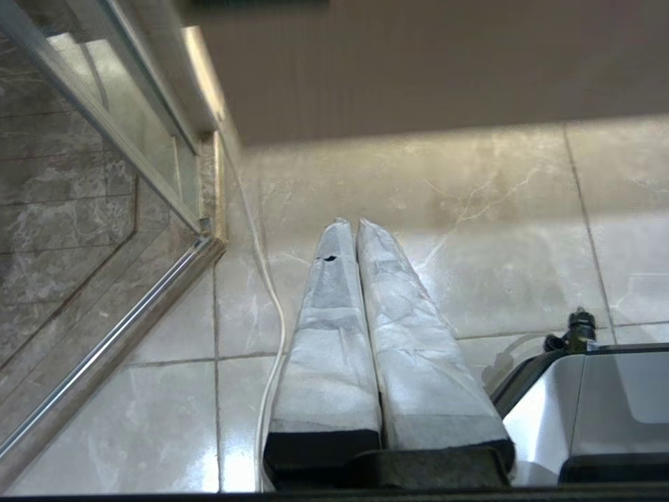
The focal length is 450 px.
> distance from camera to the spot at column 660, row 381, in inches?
~16.1 inches
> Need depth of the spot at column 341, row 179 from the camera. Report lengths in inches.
~26.2 inches
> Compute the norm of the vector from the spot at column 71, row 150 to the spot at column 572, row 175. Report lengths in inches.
~28.7 inches
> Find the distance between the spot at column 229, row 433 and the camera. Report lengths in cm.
~55.5 centimeters
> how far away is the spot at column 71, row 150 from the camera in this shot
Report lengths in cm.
~62.9 centimeters
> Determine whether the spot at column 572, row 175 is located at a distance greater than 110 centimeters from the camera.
no
